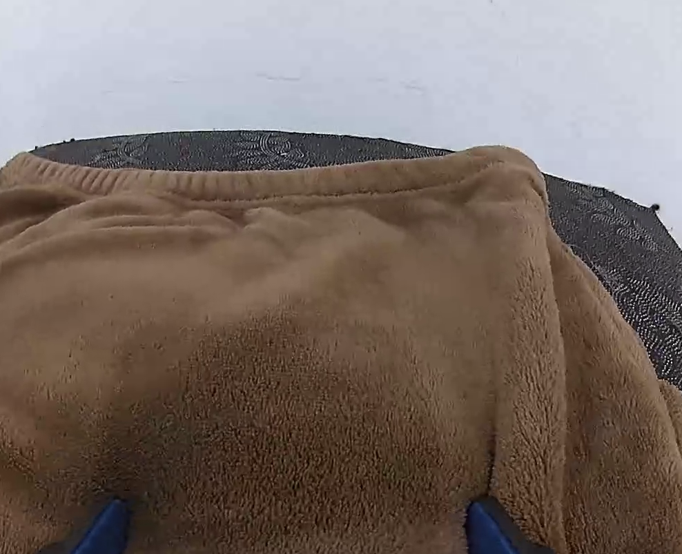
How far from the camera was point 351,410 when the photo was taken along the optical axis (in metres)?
0.111

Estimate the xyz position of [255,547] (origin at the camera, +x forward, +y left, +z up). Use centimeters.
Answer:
(8.8, 2.0, -6.6)

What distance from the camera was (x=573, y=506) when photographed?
92 millimetres

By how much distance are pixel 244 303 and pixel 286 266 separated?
2.7cm

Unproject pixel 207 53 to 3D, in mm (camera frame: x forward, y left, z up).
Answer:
(387, 128, 241)

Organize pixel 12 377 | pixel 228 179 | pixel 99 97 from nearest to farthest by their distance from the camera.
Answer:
pixel 12 377 < pixel 228 179 < pixel 99 97

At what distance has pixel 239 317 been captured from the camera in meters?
0.130

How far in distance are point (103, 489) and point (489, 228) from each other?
6.57 inches

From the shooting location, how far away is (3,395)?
0.335ft

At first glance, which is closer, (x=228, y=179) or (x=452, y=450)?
(x=452, y=450)

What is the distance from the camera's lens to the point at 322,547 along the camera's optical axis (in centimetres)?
8.8

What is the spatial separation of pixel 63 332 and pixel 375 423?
10.9 centimetres

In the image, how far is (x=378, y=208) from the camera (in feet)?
0.643

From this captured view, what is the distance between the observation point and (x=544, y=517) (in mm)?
86

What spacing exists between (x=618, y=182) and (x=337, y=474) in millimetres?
436

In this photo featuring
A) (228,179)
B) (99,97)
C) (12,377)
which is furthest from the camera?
(99,97)

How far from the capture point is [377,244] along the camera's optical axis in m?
0.170

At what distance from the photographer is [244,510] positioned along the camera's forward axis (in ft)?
0.308

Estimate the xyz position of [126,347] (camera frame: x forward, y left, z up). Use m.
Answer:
(0.122, 0.068, -0.020)

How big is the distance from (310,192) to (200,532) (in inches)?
6.26

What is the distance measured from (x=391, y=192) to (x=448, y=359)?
10.2 centimetres

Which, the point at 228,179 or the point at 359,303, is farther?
the point at 228,179

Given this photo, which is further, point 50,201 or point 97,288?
point 50,201
